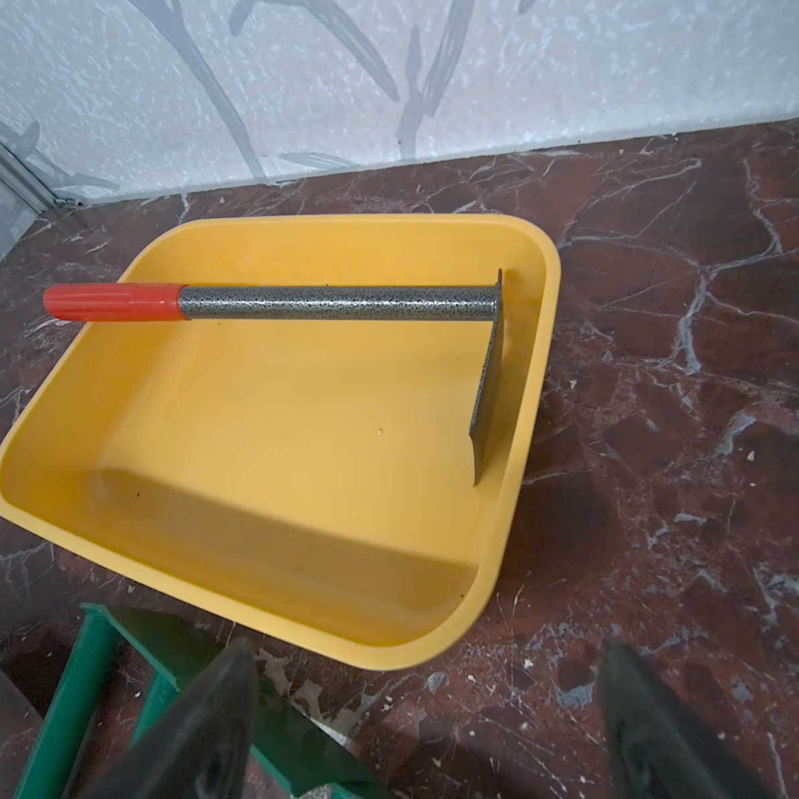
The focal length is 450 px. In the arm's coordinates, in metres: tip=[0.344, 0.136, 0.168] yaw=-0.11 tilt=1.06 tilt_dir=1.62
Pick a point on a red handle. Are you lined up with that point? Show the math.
Red handle: at (72, 301)
Going straight down, the gripper lands at: (516, 692)
Gap right in the image ~ -0.288 m
Gap up in the image ~ 0.228 m
Image right, in the arm's axes = (cos(yaw), sin(yaw)) = (cos(-0.11), sin(-0.11)) = (0.994, -0.110)
Image up, in the arm's axes = (-sin(yaw), cos(yaw)) = (0.110, 0.994)
Move = gap right * image right + gap up * image up = -0.288 * (0.994, -0.110) + 0.228 * (0.110, 0.994) = (-0.261, 0.258) m
New position = tip + move = (0.344, 0.136) + (-0.261, 0.258) = (0.083, 0.394) m
Length of the move = sqrt((-0.261)**2 + 0.258**2) = 0.367 m
Lined up (within 0.02 m)? 0.367 >= 0.02, so no
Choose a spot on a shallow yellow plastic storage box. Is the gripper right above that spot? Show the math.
Shallow yellow plastic storage box: at (249, 461)
Going straight down, the gripper lands at: (516, 692)
Gap right in the image ~ -0.181 m
Gap up in the image ~ 0.138 m
Image right, in the arm's axes = (cos(yaw), sin(yaw)) = (cos(-0.11), sin(-0.11)) = (0.994, -0.110)
Image up, in the arm's axes = (-sin(yaw), cos(yaw)) = (0.110, 0.994)
Move = gap right * image right + gap up * image up = -0.181 * (0.994, -0.110) + 0.138 * (0.110, 0.994) = (-0.165, 0.157) m
New position = tip + move = (0.344, 0.136) + (-0.165, 0.157) = (0.179, 0.293) m
Length of the move = sqrt((-0.165)**2 + 0.157**2) = 0.228 m
Lined up (within 0.02 m)? 0.228 >= 0.02, so no
